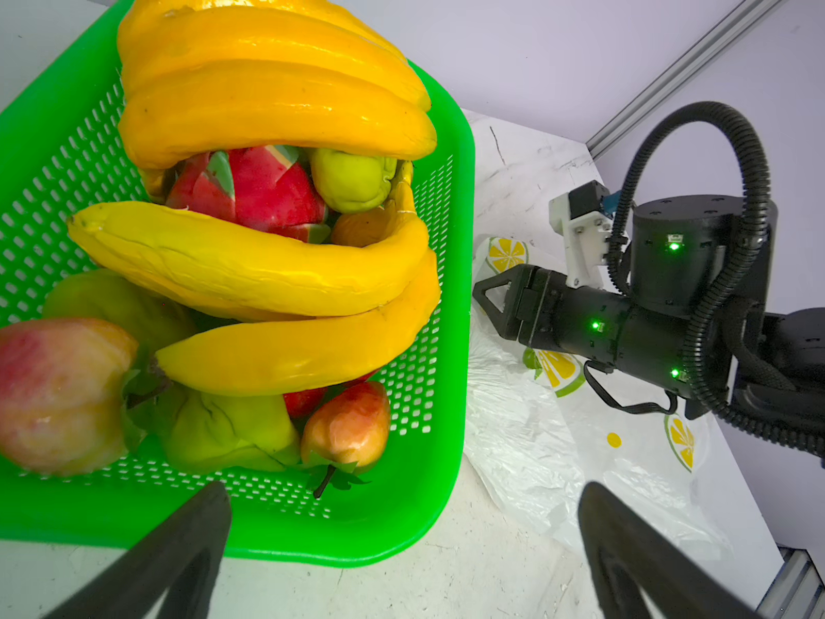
left/right distance from the fingertips to the fake fruits at (x=270, y=279)
1) right 6.2cm
2) left 6.2cm
Answer: 2
Vertical offset of the fake fruits at (x=270, y=279) w.r.t. gripper axis, tool frame.
1) down 2.4cm
2) up 2.4cm
Answer: 2
What's the approach-axis offset to the fake fruits at (x=270, y=279) from the fingertips?
1) 9.0cm
2) 6.3cm
3) 4.4cm
4) 3.1cm
Answer: 1
